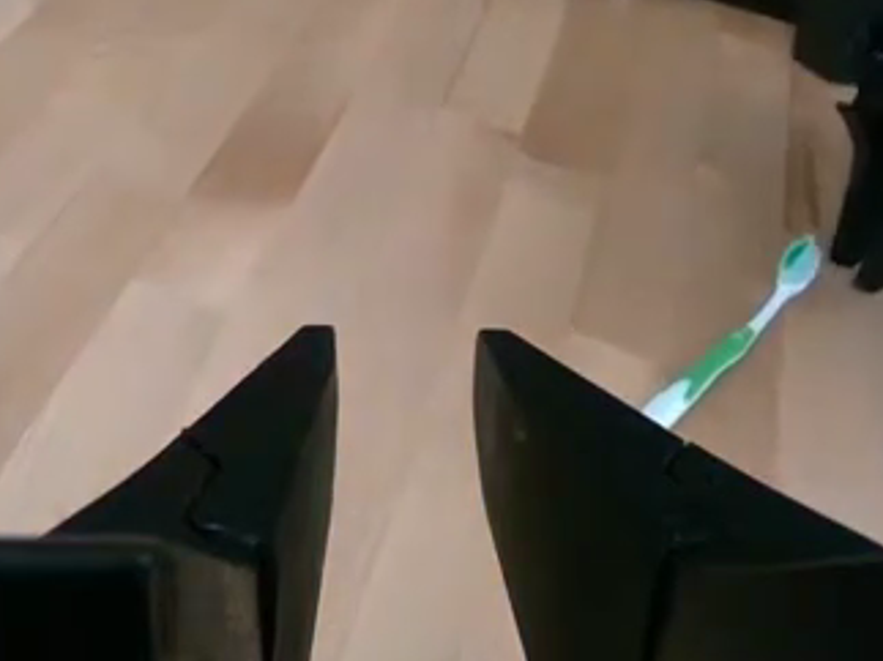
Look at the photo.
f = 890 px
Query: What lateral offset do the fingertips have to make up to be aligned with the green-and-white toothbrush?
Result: It comes to 22.4 cm right.
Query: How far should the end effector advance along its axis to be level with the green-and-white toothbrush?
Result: The green-and-white toothbrush is 30.0 cm ahead.
